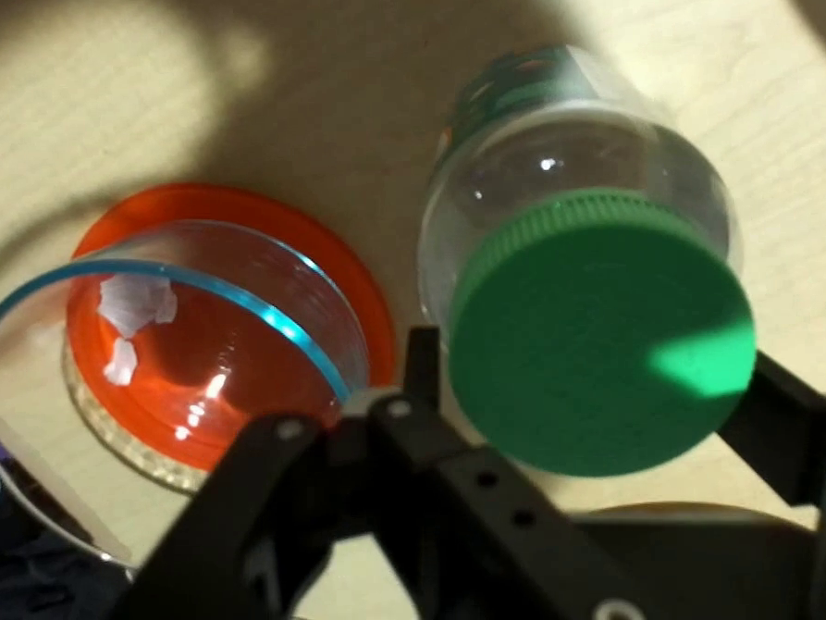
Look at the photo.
<question>Is the green cap near column 602, row 341 narrow enough to fit between the fingers when they open to 8 cm? Answer in JSON.</question>
<answer>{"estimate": true}</answer>
<question>Left or right: in which direction does the small bottle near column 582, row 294 need to move to be horizontally centred, with the camera kept still? Answer in JSON.</question>
<answer>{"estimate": "left"}</answer>
